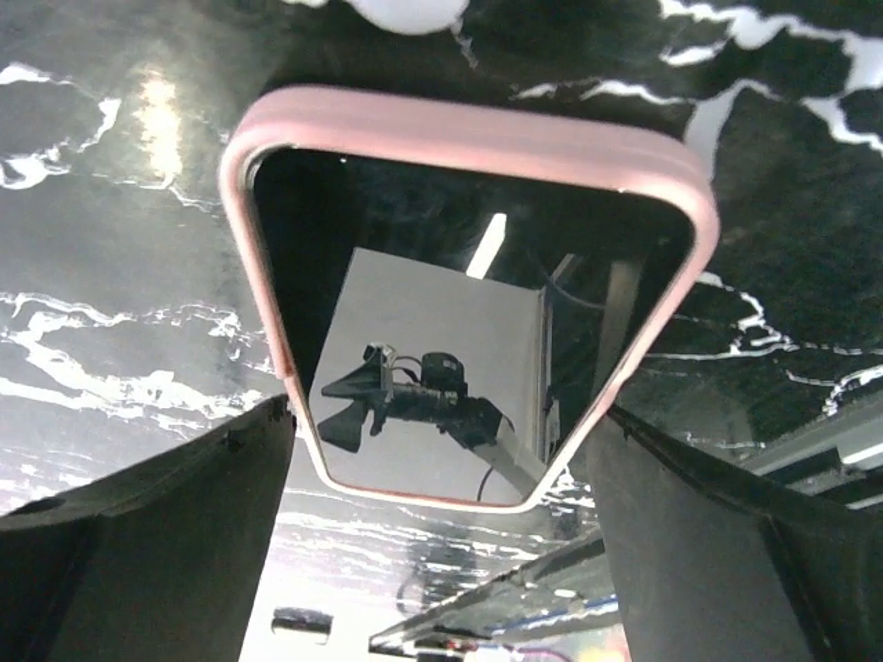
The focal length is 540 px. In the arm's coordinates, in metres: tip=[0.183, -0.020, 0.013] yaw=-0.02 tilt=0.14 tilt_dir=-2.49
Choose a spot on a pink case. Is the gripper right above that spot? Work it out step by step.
Pink case: pixel (562, 151)
Going straight down, the gripper lands at: (436, 408)
Error right in the image ≈ 0.018 m
Error up in the image ≈ 0.087 m
Image right, in the arm's axes = (cos(yaw), sin(yaw)) = (cos(-0.02), sin(-0.02)) = (1.000, -0.020)
Image up, in the arm's axes = (-sin(yaw), cos(yaw)) = (0.020, 1.000)
Move = error right · image right + error up · image up = 0.018 · (1.000, -0.020) + 0.087 · (0.020, 1.000) = (0.020, 0.087) m
Target = tip + move = (0.183, -0.020) + (0.020, 0.087) = (0.203, 0.067) m
Distance to move = √(0.020² + 0.087²) = 0.089 m
Lined up (within 0.02 m)? 0.089 ≥ 0.02, so no
